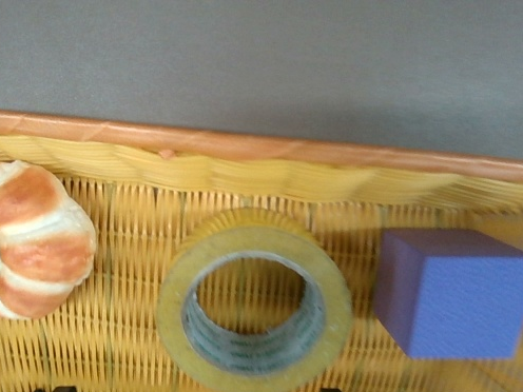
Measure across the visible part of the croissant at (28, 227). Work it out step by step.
True size: about 9.3 cm
Edges: (23, 161), (35, 318)
Apparent size = sqrt((35 - 23)^2 + (318 - 161)^2) = 157 px
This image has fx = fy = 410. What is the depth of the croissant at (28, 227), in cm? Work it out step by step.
Distance = focal length * true size / apparent size = 410 * 9.3 / 157 = 24.3 cm
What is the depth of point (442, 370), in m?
0.301
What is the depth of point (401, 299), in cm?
23.8
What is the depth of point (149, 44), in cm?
24.0
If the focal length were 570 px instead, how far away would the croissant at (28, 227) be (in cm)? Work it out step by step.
Distance = focal length * true size / apparent size = 570 * 9.3 / 157 = 33.8 cm
